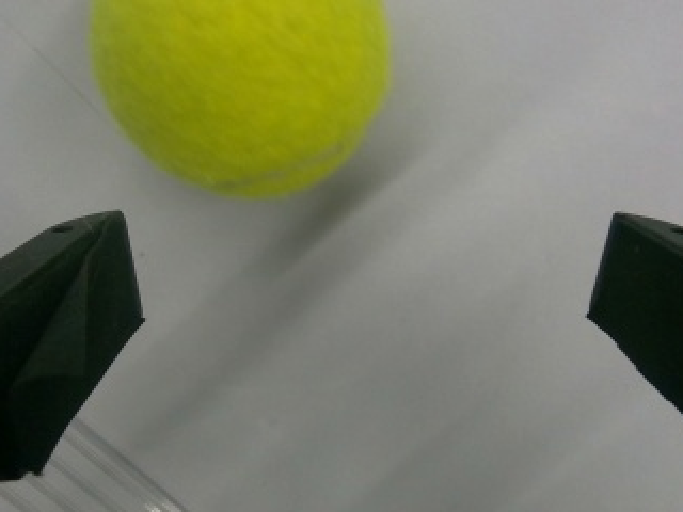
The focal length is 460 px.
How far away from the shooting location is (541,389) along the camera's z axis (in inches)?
6.85

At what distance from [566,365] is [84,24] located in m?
0.20

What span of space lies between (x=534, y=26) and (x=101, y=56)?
0.438ft

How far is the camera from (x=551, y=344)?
0.559 feet

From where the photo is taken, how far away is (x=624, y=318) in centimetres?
8.3

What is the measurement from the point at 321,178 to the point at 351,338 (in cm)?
5.6

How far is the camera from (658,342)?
0.08 metres

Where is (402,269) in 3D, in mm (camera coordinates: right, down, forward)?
(21, 5, 160)

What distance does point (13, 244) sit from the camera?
0.15m

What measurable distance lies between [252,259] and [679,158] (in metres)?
0.15

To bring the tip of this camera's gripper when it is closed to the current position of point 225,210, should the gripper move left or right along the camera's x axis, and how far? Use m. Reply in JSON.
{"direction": "left", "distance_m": 0.043}

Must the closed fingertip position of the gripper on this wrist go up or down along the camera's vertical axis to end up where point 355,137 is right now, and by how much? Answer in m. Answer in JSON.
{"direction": "up", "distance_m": 0.033}

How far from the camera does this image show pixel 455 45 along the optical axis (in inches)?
5.75

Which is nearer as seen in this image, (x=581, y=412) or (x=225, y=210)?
(x=225, y=210)

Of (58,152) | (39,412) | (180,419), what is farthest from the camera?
(180,419)

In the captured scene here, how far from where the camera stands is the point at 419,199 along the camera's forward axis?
0.509ft

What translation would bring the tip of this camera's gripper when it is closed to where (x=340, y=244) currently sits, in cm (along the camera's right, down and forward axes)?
(-0.6, 0.1, 4.8)

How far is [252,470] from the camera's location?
17.0 centimetres

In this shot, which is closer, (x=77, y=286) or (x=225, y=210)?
(x=77, y=286)

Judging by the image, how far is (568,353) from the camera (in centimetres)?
17.2

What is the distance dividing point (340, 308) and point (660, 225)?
0.330ft

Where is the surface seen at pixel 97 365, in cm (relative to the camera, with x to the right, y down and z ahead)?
(-3.9, 1.8, 7.4)

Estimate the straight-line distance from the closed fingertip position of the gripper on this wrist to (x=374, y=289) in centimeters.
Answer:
5.5

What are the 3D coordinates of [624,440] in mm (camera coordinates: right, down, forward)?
(112, 73, 182)

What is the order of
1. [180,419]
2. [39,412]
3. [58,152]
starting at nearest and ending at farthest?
1. [39,412]
2. [58,152]
3. [180,419]

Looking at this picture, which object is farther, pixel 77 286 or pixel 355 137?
pixel 355 137

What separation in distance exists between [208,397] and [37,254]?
108mm
